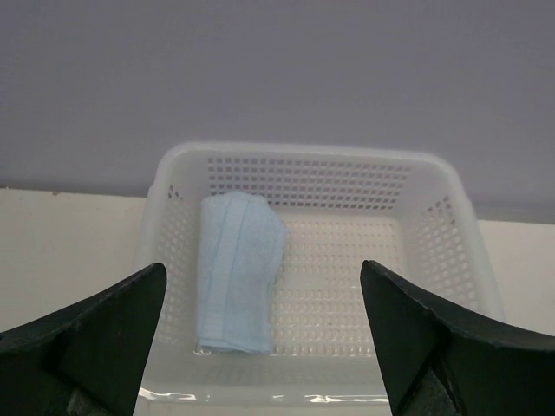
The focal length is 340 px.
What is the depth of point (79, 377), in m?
0.08
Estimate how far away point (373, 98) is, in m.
0.32
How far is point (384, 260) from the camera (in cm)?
43.7
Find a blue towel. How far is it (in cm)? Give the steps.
Location: (244, 236)
Endpoints: (236, 349), (246, 194)
Size in pixels = √((246 - 236)² + (349 - 194)²) = 155 px
Real size ≈ 16.6 cm
Depth = focal length · real size / size in pixels = 340 · 16.6 / 155 = 36.4 cm
